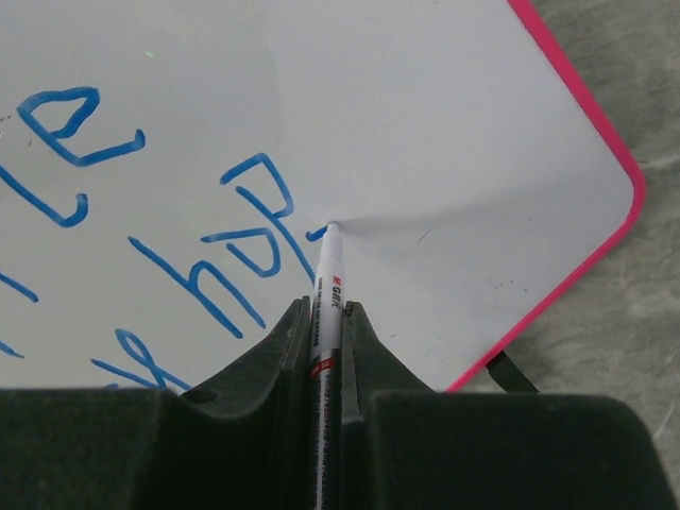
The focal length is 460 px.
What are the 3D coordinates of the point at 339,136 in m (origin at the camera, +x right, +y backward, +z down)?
(0.000, -0.168, -0.043)

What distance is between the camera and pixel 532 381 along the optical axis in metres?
0.258

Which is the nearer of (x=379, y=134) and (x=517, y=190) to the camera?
(x=379, y=134)

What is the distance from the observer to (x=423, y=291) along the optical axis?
213 mm

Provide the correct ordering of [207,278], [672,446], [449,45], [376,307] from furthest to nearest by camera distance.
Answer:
[672,446] > [376,307] > [207,278] > [449,45]

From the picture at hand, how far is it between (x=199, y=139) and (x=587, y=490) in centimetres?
15.3

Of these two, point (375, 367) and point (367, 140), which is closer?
point (375, 367)

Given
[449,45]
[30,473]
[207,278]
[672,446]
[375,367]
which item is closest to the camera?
[30,473]

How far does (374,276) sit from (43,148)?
131mm

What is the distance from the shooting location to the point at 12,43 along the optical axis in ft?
0.438

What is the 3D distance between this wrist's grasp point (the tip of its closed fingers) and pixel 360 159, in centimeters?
6.0

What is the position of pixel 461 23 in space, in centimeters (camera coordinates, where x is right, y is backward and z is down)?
(4.2, -15.6, -7.9)

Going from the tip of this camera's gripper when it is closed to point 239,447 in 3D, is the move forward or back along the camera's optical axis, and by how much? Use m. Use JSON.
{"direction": "back", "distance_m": 0.102}

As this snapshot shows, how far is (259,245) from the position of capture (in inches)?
7.20

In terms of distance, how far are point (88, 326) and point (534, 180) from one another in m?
0.193

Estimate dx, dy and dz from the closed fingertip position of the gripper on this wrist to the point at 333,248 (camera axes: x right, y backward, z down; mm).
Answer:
(1, -20, -21)

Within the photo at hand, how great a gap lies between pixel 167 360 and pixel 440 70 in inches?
6.36

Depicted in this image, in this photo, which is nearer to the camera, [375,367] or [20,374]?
[375,367]

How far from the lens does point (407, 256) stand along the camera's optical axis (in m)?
0.201

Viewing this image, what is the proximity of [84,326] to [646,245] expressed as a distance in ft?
0.897

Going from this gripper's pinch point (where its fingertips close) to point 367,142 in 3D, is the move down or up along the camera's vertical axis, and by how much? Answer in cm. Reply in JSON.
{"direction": "up", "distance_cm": 6.0}

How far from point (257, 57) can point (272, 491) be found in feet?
0.429

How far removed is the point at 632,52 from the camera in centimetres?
24.9

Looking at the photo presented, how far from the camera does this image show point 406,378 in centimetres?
8.3

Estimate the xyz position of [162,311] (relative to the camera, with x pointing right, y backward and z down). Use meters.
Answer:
(-0.072, -0.188, 0.023)

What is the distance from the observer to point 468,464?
0.031 metres

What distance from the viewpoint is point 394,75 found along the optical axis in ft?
0.527
